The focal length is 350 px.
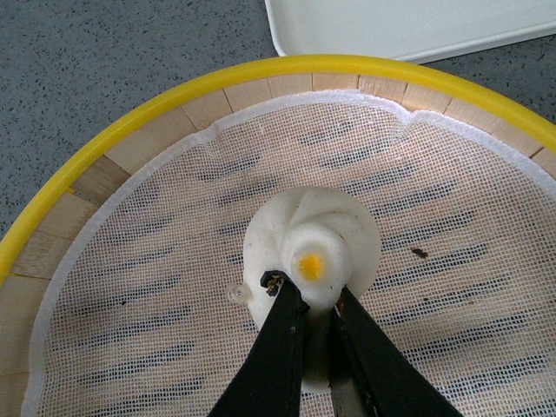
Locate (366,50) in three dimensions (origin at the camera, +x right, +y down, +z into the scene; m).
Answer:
(0.051, -0.095, 0.200)

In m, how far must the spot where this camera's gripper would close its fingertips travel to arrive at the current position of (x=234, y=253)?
0.05

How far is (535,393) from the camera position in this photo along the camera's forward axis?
11.4 cm

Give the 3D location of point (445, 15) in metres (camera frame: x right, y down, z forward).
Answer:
(0.098, -0.116, 0.200)

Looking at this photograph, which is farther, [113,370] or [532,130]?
[113,370]

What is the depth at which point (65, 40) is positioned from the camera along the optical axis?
237mm

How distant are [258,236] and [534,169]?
95 mm

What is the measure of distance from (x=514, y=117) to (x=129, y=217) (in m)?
0.15

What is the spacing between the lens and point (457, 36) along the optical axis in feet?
0.64

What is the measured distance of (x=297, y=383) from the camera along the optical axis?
0.06 m

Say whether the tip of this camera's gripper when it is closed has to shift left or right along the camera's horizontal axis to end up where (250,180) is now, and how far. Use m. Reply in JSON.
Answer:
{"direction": "left", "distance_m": 0.022}

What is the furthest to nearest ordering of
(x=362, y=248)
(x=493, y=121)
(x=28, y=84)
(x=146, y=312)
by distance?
(x=28, y=84) → (x=146, y=312) → (x=493, y=121) → (x=362, y=248)

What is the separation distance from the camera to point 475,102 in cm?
11.6

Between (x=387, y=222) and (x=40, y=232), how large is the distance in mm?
130

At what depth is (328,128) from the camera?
0.15 metres

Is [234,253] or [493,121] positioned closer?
[493,121]

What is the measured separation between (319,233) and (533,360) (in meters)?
0.10

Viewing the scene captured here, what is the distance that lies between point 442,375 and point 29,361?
147 mm

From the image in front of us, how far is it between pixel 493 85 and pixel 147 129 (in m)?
0.17

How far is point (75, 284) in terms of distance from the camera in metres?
0.14

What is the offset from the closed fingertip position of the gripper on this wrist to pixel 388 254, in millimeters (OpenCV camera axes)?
(33, -3, 33)

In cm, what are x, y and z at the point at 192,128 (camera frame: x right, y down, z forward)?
(-3.5, -3.5, 14.2)

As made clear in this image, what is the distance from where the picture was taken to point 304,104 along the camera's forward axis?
0.464ft

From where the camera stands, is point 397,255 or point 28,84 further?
point 28,84

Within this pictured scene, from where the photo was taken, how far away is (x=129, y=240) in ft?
0.48

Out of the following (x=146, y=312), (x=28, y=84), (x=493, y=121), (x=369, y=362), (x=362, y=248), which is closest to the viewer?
(x=369, y=362)

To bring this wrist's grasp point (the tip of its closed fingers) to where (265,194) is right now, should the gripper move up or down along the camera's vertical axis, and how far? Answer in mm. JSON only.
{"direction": "up", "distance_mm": 27}
